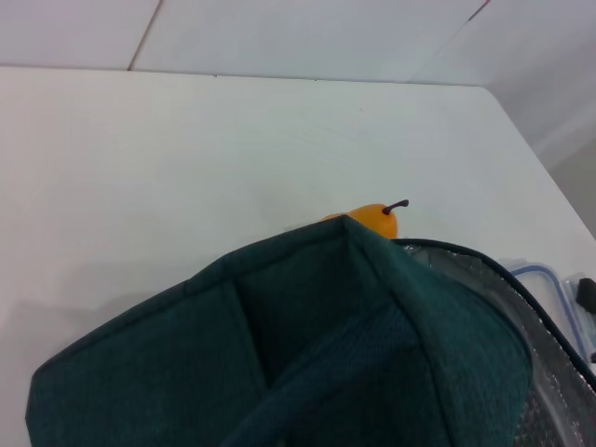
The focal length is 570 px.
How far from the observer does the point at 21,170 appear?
1.195 feet

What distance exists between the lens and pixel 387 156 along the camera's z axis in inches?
24.22

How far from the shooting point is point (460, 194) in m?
0.66

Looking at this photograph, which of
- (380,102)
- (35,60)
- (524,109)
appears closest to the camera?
(35,60)

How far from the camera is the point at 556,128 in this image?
1.25 m

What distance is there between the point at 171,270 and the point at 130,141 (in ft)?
0.36

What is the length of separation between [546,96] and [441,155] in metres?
0.46

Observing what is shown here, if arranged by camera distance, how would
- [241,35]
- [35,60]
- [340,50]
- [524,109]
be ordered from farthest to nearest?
[524,109] > [340,50] > [241,35] > [35,60]

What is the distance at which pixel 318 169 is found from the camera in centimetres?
53.7

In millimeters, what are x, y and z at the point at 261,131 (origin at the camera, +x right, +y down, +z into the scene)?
(-28, -87, 518)

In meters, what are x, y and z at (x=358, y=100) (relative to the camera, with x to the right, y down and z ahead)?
(0.075, -0.143, 0.641)

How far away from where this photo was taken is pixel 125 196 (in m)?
0.40

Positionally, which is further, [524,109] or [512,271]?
[524,109]

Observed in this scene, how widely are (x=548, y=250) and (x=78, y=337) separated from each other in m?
0.58

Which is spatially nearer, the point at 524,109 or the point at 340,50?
the point at 340,50

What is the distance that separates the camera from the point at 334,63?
59.9 centimetres

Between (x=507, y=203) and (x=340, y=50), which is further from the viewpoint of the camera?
(x=507, y=203)

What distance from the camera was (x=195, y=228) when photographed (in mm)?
418

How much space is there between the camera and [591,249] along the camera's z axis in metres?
0.78

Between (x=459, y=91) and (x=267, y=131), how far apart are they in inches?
15.51

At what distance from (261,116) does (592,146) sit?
1259mm

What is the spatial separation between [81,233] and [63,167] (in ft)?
0.17

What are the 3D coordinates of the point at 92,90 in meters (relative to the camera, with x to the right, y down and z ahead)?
(-0.151, -0.102, 0.431)
